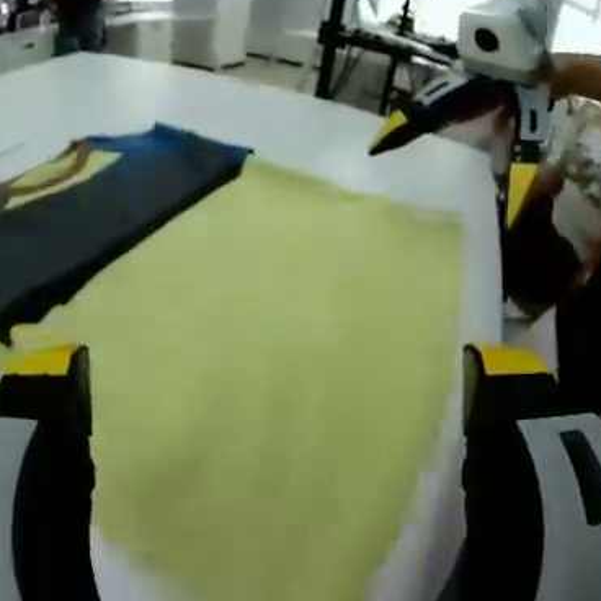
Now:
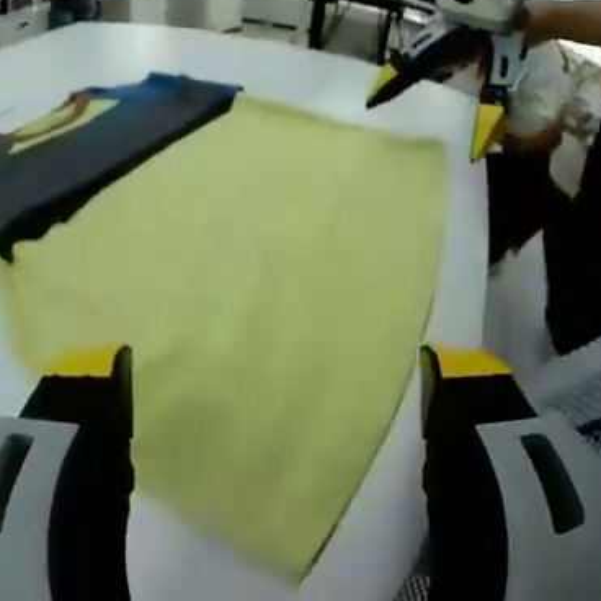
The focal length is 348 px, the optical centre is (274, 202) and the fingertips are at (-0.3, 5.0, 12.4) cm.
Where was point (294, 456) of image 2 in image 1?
[311, 546]
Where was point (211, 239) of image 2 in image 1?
[222, 335]
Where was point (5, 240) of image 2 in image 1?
[3, 323]
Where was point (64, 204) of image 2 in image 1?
[65, 283]
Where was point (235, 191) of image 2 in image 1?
[247, 279]
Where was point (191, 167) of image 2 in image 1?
[199, 246]
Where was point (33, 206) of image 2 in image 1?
[33, 286]
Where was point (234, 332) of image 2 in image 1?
[247, 431]
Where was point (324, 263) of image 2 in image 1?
[338, 364]
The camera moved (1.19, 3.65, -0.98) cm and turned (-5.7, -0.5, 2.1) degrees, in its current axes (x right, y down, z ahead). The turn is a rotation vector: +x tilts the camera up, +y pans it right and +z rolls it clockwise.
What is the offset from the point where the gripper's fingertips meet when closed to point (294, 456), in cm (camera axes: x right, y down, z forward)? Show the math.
Match in image 1: (311, 546)
Lens distortion: too large to triangulate
Estimated depth ≈ 11.5 cm
Right of the camera ≈ 0.8 cm
Down from the camera ≈ 10.5 cm
Offset = (right, down, depth) - fingertips = (0.8, 10.5, 11.5) - (-0.3, 5.0, 12.4) = (1.1, 5.5, -0.9) cm
Between the fingers? no
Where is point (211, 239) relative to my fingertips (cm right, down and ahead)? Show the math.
Match in image 1: (222, 335)
Lens distortion: too large to triangulate
Estimated depth ≈ 20.9 cm
Right of the camera = (x - centre x) × depth / focal length = (211 - 274) × 20.9 / 348 = -3.8 cm
Down from the camera = (y - centre y) × depth / focal length = (239 - 202) × 20.9 / 348 = 2.2 cm
Offset = (right, down, depth) - fingertips = (-3.8, 2.2, 20.9) - (-0.3, 5.0, 12.4) = (-3.5, -2.8, 8.5) cm
Between the fingers? no
